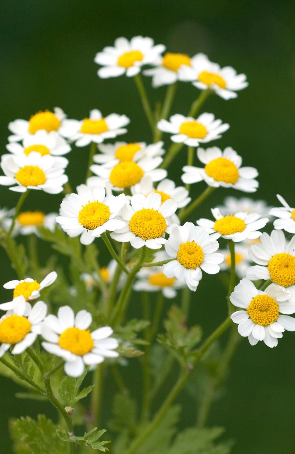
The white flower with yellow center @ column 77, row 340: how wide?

~1.8 cm

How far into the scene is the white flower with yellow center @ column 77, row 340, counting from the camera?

~18.0 cm

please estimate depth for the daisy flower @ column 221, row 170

~22.8 cm

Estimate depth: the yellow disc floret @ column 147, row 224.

~19.7 cm

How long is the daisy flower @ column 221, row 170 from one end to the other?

~2.0 cm

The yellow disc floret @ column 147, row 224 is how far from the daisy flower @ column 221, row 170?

~4.0 cm

